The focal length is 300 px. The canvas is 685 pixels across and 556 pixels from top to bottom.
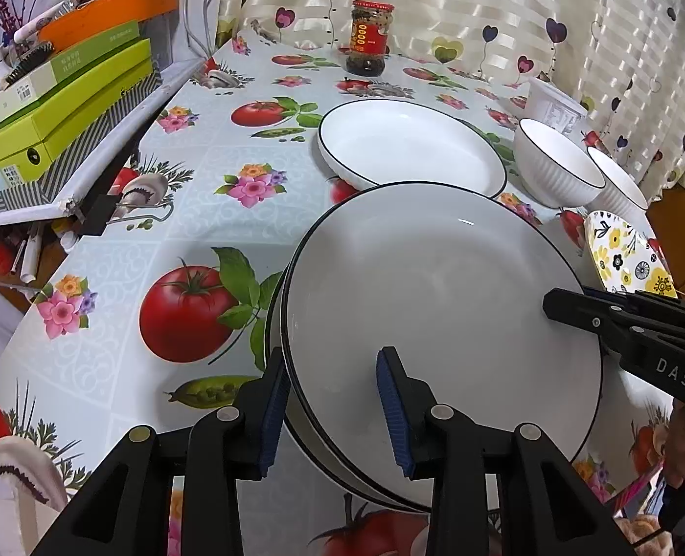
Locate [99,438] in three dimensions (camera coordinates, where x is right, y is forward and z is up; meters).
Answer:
(-0.139, 0.111, -0.092)

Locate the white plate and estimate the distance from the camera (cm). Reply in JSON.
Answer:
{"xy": [441, 323], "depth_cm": 15.2}

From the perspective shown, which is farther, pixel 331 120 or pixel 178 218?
pixel 331 120

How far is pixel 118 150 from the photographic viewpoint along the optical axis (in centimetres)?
28.8

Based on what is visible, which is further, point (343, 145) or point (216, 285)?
point (343, 145)

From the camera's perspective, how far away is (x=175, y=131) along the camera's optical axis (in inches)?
10.88

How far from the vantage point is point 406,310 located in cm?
15.3

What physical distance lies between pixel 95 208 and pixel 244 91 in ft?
0.845

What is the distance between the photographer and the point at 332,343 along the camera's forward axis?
13.1 cm

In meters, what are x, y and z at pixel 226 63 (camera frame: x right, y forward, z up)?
(-0.184, 0.370, 0.351)

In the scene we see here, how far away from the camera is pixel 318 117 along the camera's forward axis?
0.307 metres

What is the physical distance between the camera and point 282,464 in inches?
5.03

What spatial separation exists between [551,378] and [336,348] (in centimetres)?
12.4

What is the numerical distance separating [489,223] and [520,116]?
0.444m

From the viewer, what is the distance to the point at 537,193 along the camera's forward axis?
0.850 ft

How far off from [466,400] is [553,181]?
0.228 metres

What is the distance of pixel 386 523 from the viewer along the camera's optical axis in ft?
0.371

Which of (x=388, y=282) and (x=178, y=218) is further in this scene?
(x=178, y=218)
